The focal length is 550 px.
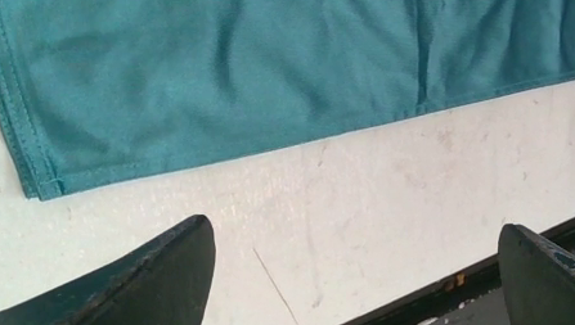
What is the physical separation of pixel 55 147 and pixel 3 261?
0.179 feet

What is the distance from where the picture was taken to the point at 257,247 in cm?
31.5

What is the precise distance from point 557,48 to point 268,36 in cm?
24.0

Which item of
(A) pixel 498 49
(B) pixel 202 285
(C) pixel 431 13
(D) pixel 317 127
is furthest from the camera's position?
(A) pixel 498 49

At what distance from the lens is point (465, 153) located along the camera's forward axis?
37.7 cm

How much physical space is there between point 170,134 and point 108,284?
7.13 inches

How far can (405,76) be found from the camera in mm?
335

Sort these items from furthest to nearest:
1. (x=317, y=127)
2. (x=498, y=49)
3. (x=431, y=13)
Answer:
(x=498, y=49), (x=431, y=13), (x=317, y=127)

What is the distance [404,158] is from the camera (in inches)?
13.88

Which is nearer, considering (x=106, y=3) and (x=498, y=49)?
(x=106, y=3)

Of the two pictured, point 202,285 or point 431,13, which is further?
point 431,13

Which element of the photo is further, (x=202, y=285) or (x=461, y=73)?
(x=461, y=73)

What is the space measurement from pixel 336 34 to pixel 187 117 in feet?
0.311

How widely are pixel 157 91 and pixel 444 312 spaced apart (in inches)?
10.46

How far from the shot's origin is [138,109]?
0.880 feet

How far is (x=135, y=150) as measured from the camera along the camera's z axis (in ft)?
0.892

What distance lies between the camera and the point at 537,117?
0.406m

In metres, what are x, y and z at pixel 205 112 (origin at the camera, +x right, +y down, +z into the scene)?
(-0.040, -0.025, 0.283)

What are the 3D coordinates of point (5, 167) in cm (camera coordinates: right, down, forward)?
(-11.7, 0.2, 24.9)

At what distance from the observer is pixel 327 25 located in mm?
304

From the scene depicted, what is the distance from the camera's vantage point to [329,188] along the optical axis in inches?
12.98

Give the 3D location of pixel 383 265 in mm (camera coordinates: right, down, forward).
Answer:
(65, 69, 364)

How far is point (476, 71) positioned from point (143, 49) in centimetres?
21.7
